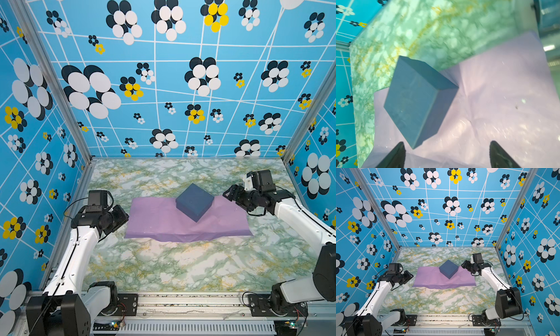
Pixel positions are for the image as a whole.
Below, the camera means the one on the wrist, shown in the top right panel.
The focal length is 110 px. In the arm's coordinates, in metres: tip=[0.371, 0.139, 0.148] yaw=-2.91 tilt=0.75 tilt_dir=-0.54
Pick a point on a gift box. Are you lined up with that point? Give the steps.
Gift box: at (414, 100)
Spot straight below the gripper: (487, 113)
Error right in the picture ≈ -0.115 m
Error up in the picture ≈ 0.024 m
Picture right, in the arm's axes = (cos(yaw), sin(yaw)) = (cos(-2.91), sin(-2.91)) = (-0.973, -0.230)
Picture up, in the arm's axes = (-sin(yaw), cos(yaw)) = (0.230, -0.973)
Move = error right × picture right + error up × picture up = -0.115 × (-0.973, -0.230) + 0.024 × (0.230, -0.973) = (0.117, 0.003) m
New position = tip + move = (0.371, 0.139) + (0.117, 0.003) = (0.488, 0.142) m
Length of the move = √(0.117² + 0.003²) = 0.117 m
Lined up (within 0.02 m)? 0.117 ≥ 0.02, so no
